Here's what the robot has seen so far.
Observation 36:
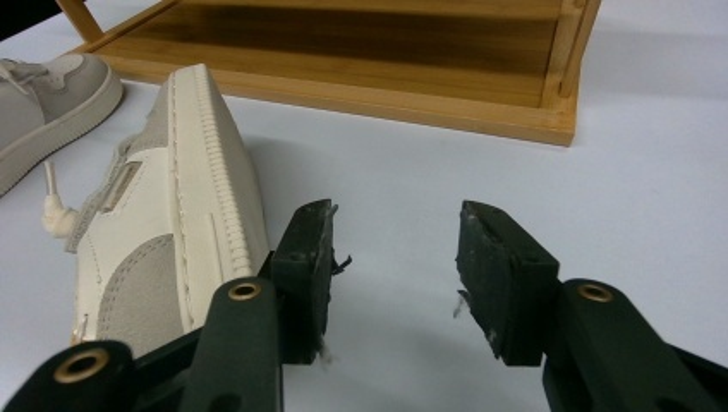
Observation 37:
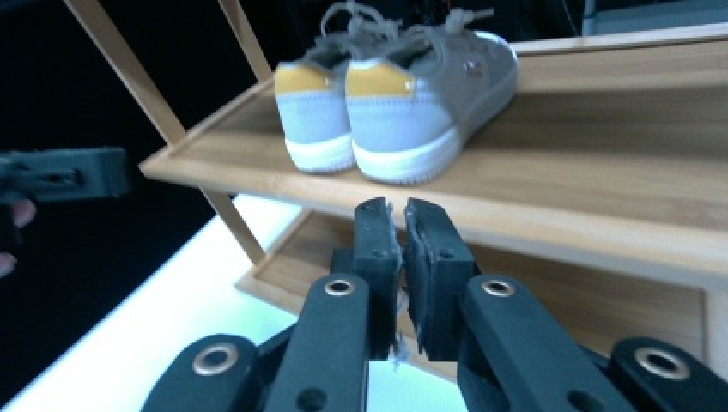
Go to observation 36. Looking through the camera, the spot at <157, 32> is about 39.6 cm away.
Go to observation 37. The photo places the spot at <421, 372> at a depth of 32.1 cm.
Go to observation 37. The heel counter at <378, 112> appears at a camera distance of 19.6 cm.
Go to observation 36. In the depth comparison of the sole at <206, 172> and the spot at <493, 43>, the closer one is the sole at <206, 172>.
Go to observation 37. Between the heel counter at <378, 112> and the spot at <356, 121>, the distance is 1.8 cm.
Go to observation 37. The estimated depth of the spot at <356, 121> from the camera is 20.9 cm.
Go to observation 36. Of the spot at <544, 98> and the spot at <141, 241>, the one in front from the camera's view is the spot at <141, 241>.
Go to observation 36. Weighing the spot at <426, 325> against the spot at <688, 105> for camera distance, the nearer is the spot at <426, 325>.
